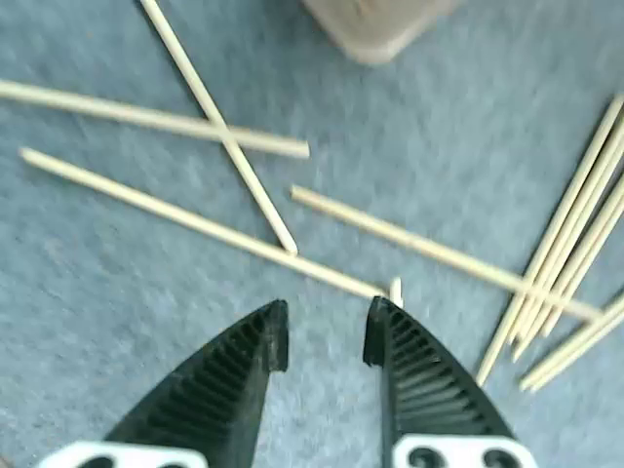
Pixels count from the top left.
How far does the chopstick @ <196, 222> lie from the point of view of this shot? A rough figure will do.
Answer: 8 inches
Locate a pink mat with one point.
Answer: I'd need a view that shows the pink mat, and this one doesn't.
